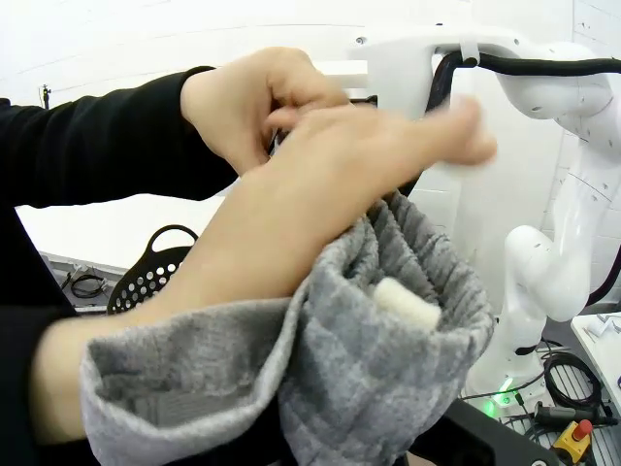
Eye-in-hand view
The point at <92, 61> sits 1563 millimeters from the camera.
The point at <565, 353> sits 817 millimeters from the camera.
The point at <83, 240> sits 1062 millimeters from the camera.
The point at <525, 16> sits 1250 millimeters from the camera.
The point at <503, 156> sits 1556 millimeters from the camera.
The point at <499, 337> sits 678 millimeters from the camera.
